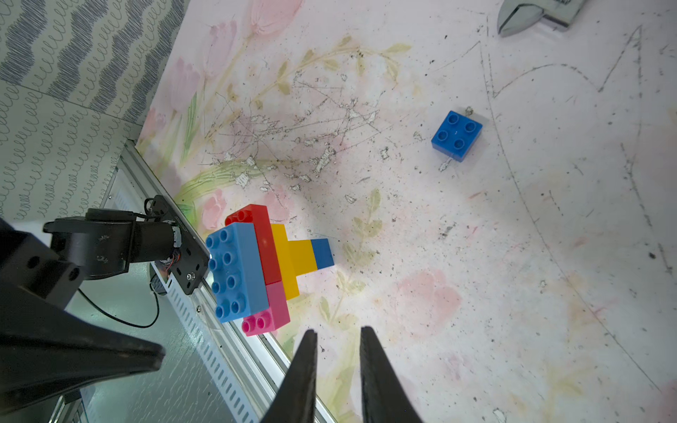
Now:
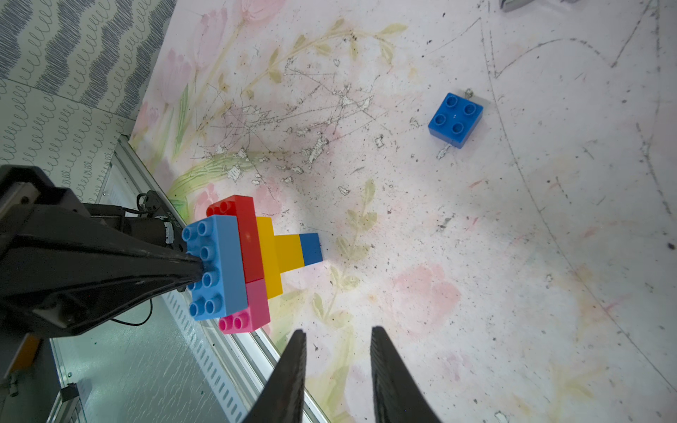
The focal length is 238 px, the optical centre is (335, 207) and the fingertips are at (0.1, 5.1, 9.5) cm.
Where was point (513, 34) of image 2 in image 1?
[510, 57]
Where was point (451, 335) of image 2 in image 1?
[452, 337]
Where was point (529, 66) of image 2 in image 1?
[524, 87]
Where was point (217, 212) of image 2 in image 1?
[235, 220]
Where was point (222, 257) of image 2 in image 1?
[243, 262]
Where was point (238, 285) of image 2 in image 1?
[259, 287]
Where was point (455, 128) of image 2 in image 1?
[456, 144]
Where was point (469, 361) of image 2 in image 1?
[469, 361]
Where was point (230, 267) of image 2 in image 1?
[251, 271]
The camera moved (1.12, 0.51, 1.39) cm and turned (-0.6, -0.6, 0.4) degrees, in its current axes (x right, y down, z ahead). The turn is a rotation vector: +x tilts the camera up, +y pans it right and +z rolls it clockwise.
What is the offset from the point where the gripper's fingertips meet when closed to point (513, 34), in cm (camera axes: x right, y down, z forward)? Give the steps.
Match in image 1: (510, 57)
Lens distortion: small
With the camera's turn undone = (510, 57) rotated by (0.6, 0.6, -0.4) degrees = (514, 51)
Shift in y = 51 - 34 = 17 px
Pixels from centre = 51 - 207 = -156 px
Depth = (focal length · move down - pixels from centre · move ahead) / shift = (238 · 0.51 - (-156) · 1.39) / 17 = (121.38 - (-216.84)) / 17 = 338.22 / 17 = 19.9 cm
Right of the camera ≈ 15.0 cm
Down from the camera ≈ -13.6 cm
Offset = (right, down, depth) - fingertips = (15.0, -13.6, 19.9) - (0.1, 5.1, 9.5) = (14.9, -18.7, 10.4) cm
Between the fingers? no
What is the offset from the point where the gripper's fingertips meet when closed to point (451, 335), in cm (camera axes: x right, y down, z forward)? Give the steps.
Match in image 1: (452, 337)
Lens distortion: small
With the camera's turn undone = (452, 337) rotated by (0.6, 0.6, -0.4) degrees = (455, 334)
Shift in x = 455 - 451 = 4 px, too small to triangulate
Depth ≈ 21.0 cm
Right of the camera ≈ 10.3 cm
Down from the camera ≈ 10.6 cm
Offset = (right, down, depth) - fingertips = (10.3, 10.6, 21.0) - (0.1, 5.1, 9.5) = (10.2, 5.5, 11.5) cm
Between the fingers? no
